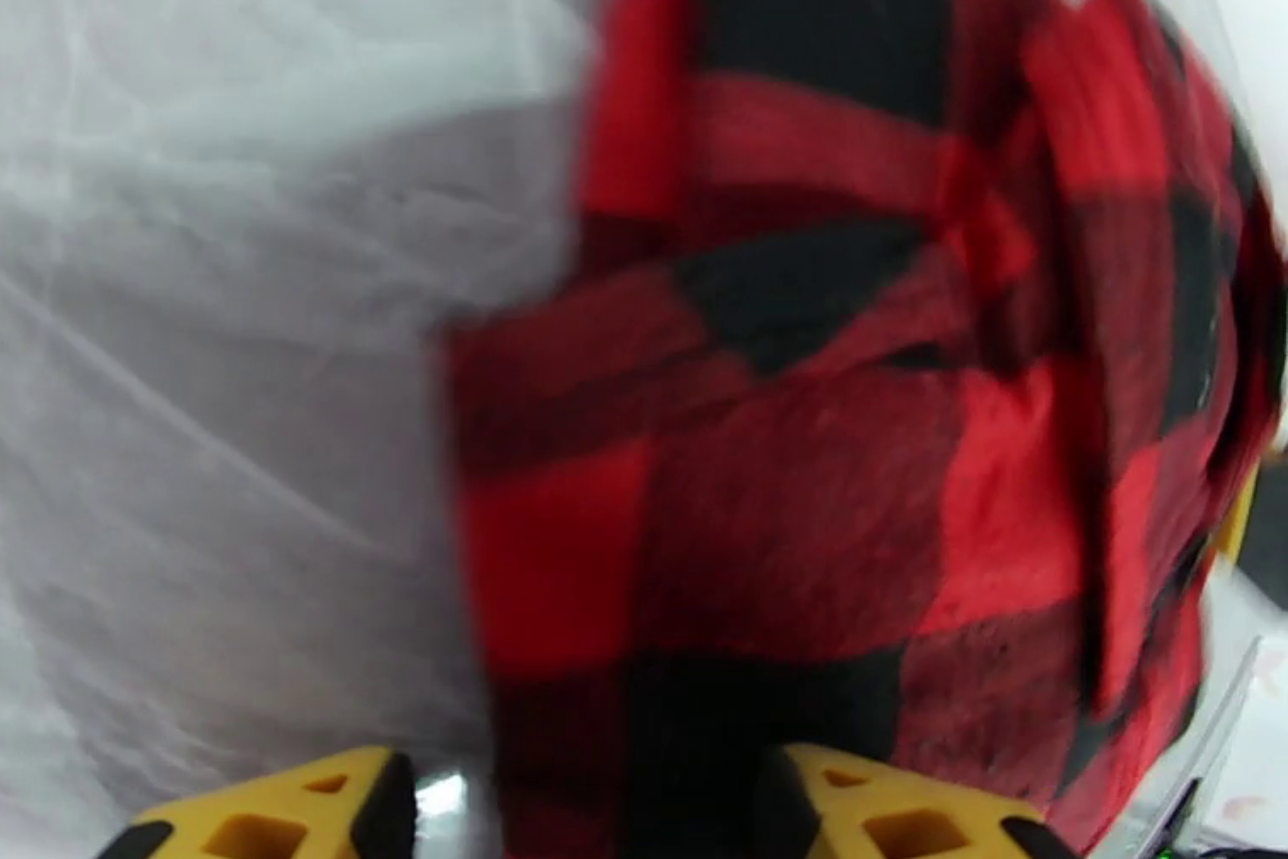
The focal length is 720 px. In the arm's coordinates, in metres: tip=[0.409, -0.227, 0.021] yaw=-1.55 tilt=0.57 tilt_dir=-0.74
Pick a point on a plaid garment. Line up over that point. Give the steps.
Plaid garment: at (878, 428)
Spot straight below the gripper: (609, 776)
Offset right in the image ≈ 0.034 m
Offset up in the image ≈ 0.047 m
Image right, in the arm's axes = (cos(yaw), sin(yaw)) = (cos(-1.55), sin(-1.55)) = (0.021, -1.000)
Image up, in the arm's axes = (-sin(yaw), cos(yaw)) = (1.000, 0.021)
Move = offset right × image right + offset up × image up = 0.034 × (0.021, -1.000) + 0.047 × (1.000, 0.021) = (0.048, -0.033) m
Goal = tip + move = (0.409, -0.227) + (0.048, -0.033) = (0.457, -0.260) m
Length of the move = √(0.048² + (-0.033)²) = 0.058 m
Lined up before moving (within 0.02 m)? 0.058 ≥ 0.02, so no
